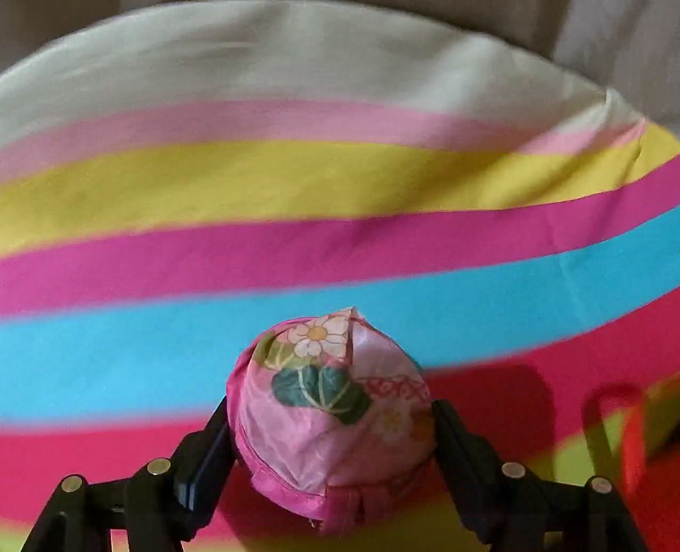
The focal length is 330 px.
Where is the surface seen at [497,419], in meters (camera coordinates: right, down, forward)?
(0.083, 0.073, 0.146)

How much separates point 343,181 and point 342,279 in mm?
57

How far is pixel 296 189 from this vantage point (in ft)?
0.57

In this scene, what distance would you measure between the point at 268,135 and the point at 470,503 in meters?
0.17

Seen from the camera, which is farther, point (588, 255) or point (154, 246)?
point (588, 255)

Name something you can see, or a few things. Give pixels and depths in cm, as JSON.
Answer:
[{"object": "round pink pouch", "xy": [331, 400], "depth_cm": 9.1}, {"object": "striped cloth", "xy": [181, 352], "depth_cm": 15.4}]

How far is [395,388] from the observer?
3.87 inches

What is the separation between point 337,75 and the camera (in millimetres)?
145

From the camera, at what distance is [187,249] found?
16.6 centimetres

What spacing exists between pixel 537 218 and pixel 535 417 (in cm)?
14.8

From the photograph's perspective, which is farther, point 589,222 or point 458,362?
point 589,222

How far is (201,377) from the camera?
0.15 meters

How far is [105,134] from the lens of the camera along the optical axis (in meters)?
0.12

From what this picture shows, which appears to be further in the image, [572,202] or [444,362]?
[572,202]

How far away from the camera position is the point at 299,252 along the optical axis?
0.606 ft

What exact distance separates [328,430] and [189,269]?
123mm

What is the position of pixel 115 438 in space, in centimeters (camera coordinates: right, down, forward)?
(-11.2, 7.7, 12.0)

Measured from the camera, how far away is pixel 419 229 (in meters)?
0.21
